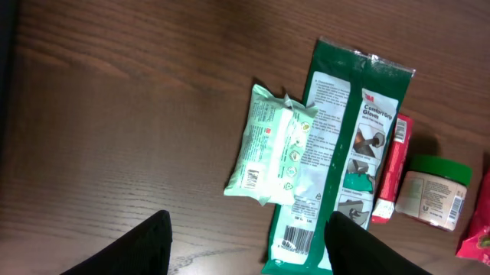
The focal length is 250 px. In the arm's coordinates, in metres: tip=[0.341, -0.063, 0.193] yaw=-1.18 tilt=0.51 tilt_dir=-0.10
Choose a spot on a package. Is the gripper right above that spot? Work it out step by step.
Package: at (276, 133)
Going straight down, the gripper lands at: (202, 164)
Offset right in the image ≈ 0.079 m
Offset up in the image ≈ 0.038 m
Image right, in the arm's axes = (cos(yaw), sin(yaw)) = (cos(-1.18), sin(-1.18)) = (0.381, -0.925)
Image up, in the arm's axes = (-sin(yaw), cos(yaw)) = (0.925, 0.381)
Move = offset right * image right + offset up * image up = 0.079 * (0.381, -0.925) + 0.038 * (0.925, 0.381) = (0.065, -0.059) m
Target = tip + move = (0.341, -0.063) + (0.065, -0.059) = (0.406, -0.122) m
Length of the move = sqrt(0.065^2 + (-0.059)^2) = 0.088 m
Lined up (within 0.02 m)? 0.088 >= 0.02, so no
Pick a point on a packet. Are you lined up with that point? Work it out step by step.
Packet: at (383, 210)
Going straight down, the gripper lands at: (202, 164)
Offset right in the image ≈ 0.246 m
Offset up in the image ≈ -0.068 m
Image right, in the arm's axes = (cos(yaw), sin(yaw)) = (cos(-1.18), sin(-1.18)) = (0.381, -0.925)
Image up, in the arm's axes = (-sin(yaw), cos(yaw)) = (0.925, 0.381)
Move = offset right * image right + offset up * image up = 0.246 * (0.381, -0.925) + (-0.068) * (0.925, 0.381) = (0.031, -0.253) m
Target = tip + move = (0.341, -0.063) + (0.031, -0.253) = (0.372, -0.316) m
Length of the move = sqrt(0.031^2 + (-0.253)^2) = 0.255 m
Lined up (within 0.02 m)? 0.255 >= 0.02, so no
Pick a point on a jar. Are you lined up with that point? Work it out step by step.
Jar: at (438, 178)
Going straight down, the gripper lands at: (202, 164)
Offset right in the image ≈ 0.280 m
Offset up in the image ≈ -0.016 m
Image right, in the arm's axes = (cos(yaw), sin(yaw)) = (cos(-1.18), sin(-1.18)) = (0.381, -0.925)
Image up, in the arm's axes = (-sin(yaw), cos(yaw)) = (0.925, 0.381)
Move = offset right * image right + offset up * image up = 0.280 * (0.381, -0.925) + (-0.016) * (0.925, 0.381) = (0.092, -0.265) m
Target = tip + move = (0.341, -0.063) + (0.092, -0.265) = (0.433, -0.328) m
Length of the move = sqrt(0.092^2 + (-0.265)^2) = 0.281 m
Lined up (within 0.02 m)? 0.281 >= 0.02, so no
